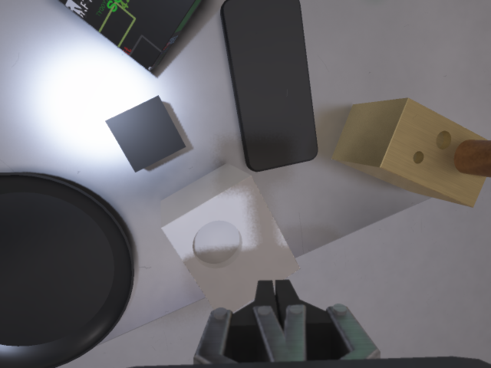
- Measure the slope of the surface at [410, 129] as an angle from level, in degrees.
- Approximately 0°.
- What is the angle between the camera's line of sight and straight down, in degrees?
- Approximately 18°.
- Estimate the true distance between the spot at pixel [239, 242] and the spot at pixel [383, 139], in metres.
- Approximately 0.135 m.
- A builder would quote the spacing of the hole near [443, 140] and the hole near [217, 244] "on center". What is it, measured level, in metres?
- Approximately 0.191 m.
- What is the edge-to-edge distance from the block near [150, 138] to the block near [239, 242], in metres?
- Approximately 0.033 m.
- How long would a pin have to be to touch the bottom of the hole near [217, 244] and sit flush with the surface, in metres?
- Approximately 0.008 m.
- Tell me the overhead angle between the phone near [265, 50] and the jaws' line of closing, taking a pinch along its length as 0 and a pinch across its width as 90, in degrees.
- Approximately 82°.
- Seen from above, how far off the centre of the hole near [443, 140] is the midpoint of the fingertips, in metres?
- Approximately 0.181 m.
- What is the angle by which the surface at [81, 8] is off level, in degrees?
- Approximately 25°.
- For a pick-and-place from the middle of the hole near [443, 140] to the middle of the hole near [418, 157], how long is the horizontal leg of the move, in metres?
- Approximately 0.026 m.
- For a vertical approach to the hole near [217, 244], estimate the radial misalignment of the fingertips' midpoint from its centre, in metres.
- Approximately 0.011 m.
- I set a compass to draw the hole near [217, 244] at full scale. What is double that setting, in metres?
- Approximately 0.033 m.
